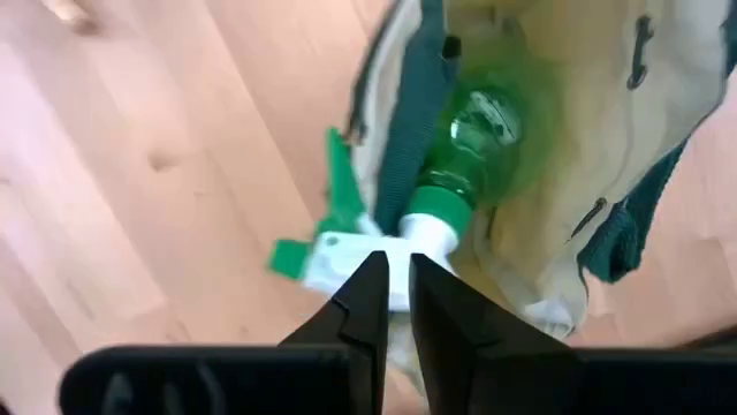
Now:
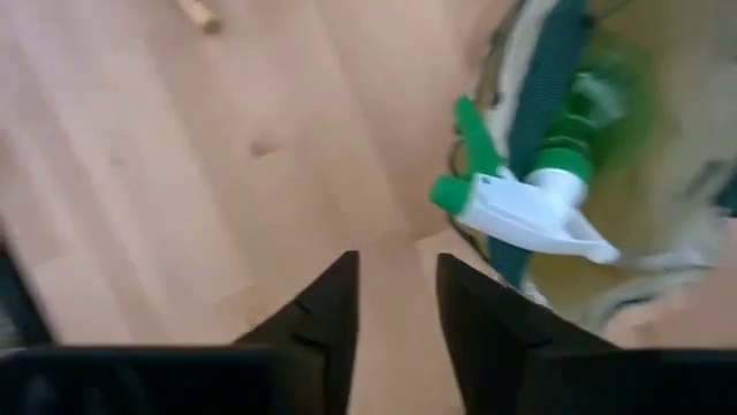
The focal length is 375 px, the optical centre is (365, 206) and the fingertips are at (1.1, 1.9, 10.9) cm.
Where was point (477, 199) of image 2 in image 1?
[317, 265]
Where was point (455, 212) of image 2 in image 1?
[295, 277]
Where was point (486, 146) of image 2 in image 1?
[350, 189]
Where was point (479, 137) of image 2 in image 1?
[343, 178]
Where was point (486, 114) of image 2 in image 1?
[353, 149]
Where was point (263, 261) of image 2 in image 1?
[175, 277]
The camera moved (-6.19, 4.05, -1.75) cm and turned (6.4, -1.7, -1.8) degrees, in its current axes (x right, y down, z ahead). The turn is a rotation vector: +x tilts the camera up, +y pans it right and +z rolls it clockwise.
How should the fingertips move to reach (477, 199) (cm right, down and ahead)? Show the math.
In image 1: (317, 265)
Lens distortion: small
Without the rotation = (317, 265) rotated by (-6.4, 1.7, 1.8) degrees = (325, 307)
Parallax in x = 325 - 477 = -152 px
Pixels from centre = 325 - 365 = -40 px
Depth = (focal length * move right - pixels from centre * move ahead) / parallax = (375 * (-6.19) - (-40) * (-1.75)) / (-152) = (-2321.25 - 70) / (-152) = -2391.25 / (-152) = 15.7 cm
Right of the camera = (x - centre x) * depth / focal length = (477 - 365) * 15.7 / 375 = 4.7 cm
Down from the camera = (y - centre y) * depth / focal length = (199 - 206) * 15.7 / 375 = -0.3 cm
From the fingertips = (right, down, depth) - fingertips = (4.7, -0.3, 15.7) - (1.1, 1.9, 10.9) = (3.6, -2.2, 4.8) cm
Between the fingers? no
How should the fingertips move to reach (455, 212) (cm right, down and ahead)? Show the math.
In image 1: (295, 277)
Lens distortion: small
Without the rotation = (295, 277) rotated by (-6.4, 1.7, 1.8) degrees = (302, 319)
Parallax in x = 302 - 455 = -153 px
Pixels from centre = 302 - 365 = -63 px
Depth = (focal length * move right - pixels from centre * move ahead) / parallax = (375 * (-6.19) - (-63) * (-1.75)) / (-153) = (-2321.25 - 110.25) / (-153) = -2431.5 / (-153) = 15.9 cm
Right of the camera = (x - centre x) * depth / focal length = (455 - 365) * 15.9 / 375 = 3.8 cm
Down from the camera = (y - centre y) * depth / focal length = (212 - 206) * 15.9 / 375 = 0.3 cm
From the fingertips = (right, down, depth) - fingertips = (3.8, 0.3, 15.9) - (1.1, 1.9, 10.9) = (2.7, -1.6, 5.0) cm
Between the fingers? no
